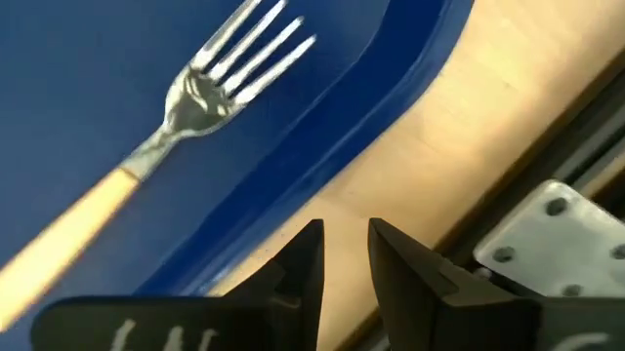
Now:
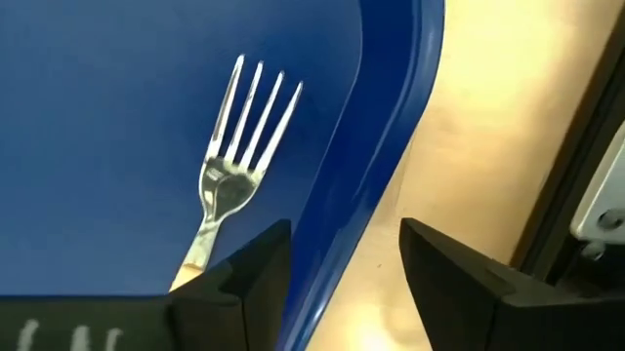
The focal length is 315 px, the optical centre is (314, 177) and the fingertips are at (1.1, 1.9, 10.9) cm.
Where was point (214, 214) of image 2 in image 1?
[172, 128]
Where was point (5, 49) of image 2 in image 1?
out of view
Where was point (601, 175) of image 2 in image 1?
[512, 216]
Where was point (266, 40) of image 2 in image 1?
out of view
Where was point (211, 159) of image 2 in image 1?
[196, 68]
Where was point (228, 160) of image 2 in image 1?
[211, 77]
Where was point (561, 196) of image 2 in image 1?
[476, 224]
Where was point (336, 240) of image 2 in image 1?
[278, 203]
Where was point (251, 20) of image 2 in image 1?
out of view
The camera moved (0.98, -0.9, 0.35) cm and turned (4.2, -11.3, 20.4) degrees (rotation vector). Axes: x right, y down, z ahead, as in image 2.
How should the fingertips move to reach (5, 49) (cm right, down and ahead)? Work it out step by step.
Same point in image 1: out of view, so can't triangulate
Depth ≈ 10.9 cm
Right of the camera = (x − centre x) × depth ÷ focal length = (5 − 314) × 10.9 ÷ 315 = -10.7 cm
Down from the camera = (y − centre y) × depth ÷ focal length = (49 − 177) × 10.9 ÷ 315 = -4.4 cm
From the fingertips = (right, down, depth) − fingertips = (-10.7, -4.4, 10.9) − (1.1, 1.9, 10.9) = (-11.8, -6.3, 0.0) cm
If I closed now, would that point be between the fingertips? no
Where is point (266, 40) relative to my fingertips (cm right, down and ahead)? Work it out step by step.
Same point in image 1: out of view, so can't triangulate
Depth ≈ 11.5 cm
Right of the camera = (x − centre x) × depth ÷ focal length = (266 − 314) × 11.5 ÷ 315 = -1.8 cm
Down from the camera = (y − centre y) × depth ÷ focal length = (40 − 177) × 11.5 ÷ 315 = -5.0 cm
From the fingertips = (right, down, depth) − fingertips = (-1.8, -5.0, 11.5) − (1.1, 1.9, 10.9) = (-2.9, -6.9, 0.6) cm
If I closed now, would that point be between the fingertips? no
